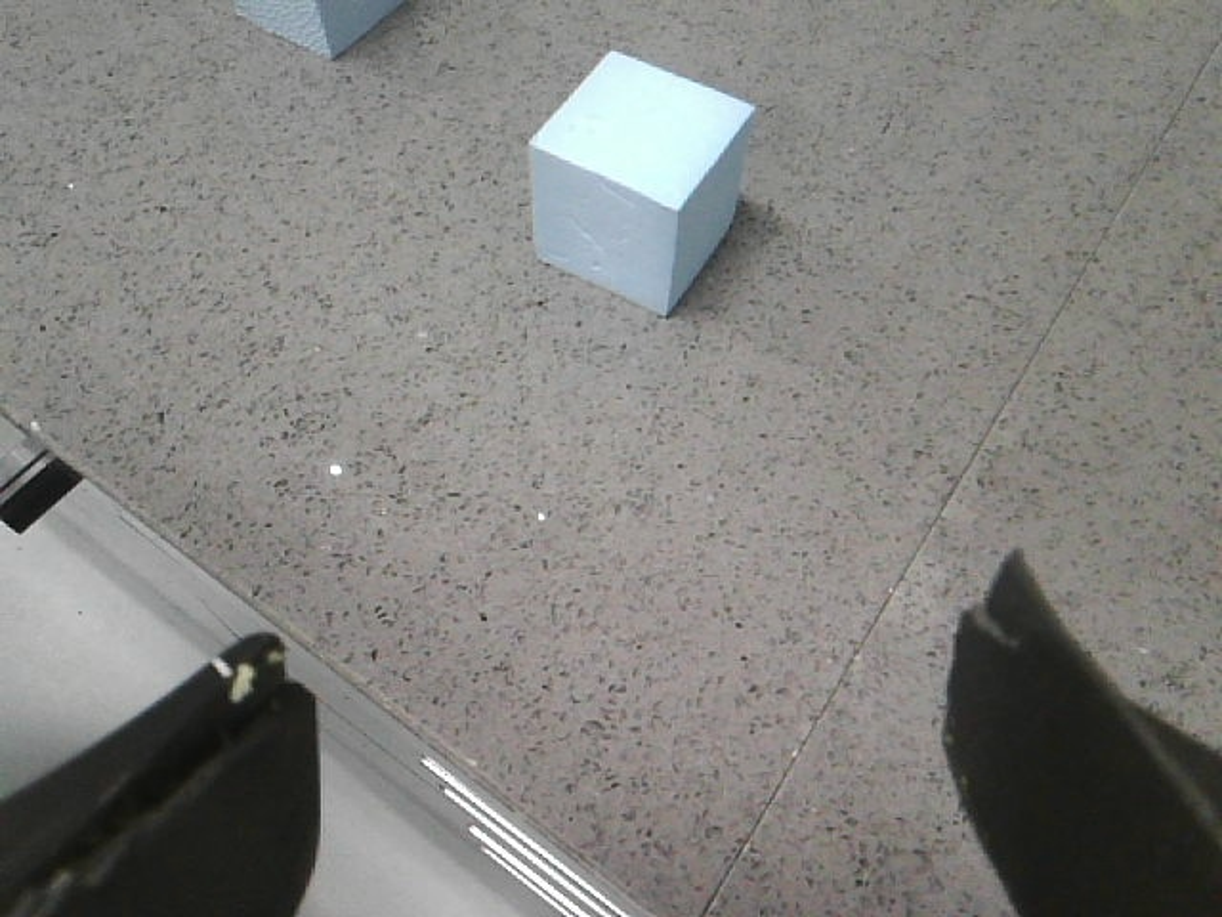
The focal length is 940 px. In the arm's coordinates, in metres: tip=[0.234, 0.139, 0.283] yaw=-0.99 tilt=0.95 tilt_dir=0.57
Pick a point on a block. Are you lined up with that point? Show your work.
Block: at (638, 157)
Where the gripper would land, going straight down: (619, 905)
Error right in the image ≈ 0.009 m
Error up in the image ≈ 0.222 m
Image right, in the arm's axes = (cos(yaw), sin(yaw)) = (cos(-0.99), sin(-0.99)) = (0.549, -0.836)
Image up, in the arm's axes = (-sin(yaw), cos(yaw)) = (0.836, 0.549)
Move = error right × image right + error up × image up = 0.009 × (0.549, -0.836) + 0.222 × (0.836, 0.549) = (0.191, 0.114) m
New position = tip + move = (0.234, 0.139) + (0.191, 0.114) = (0.425, 0.253) m
Distance to move = √(0.191² + 0.114²) = 0.222 m
Lined up (within 0.02 m)? 0.222 ≥ 0.02, so no
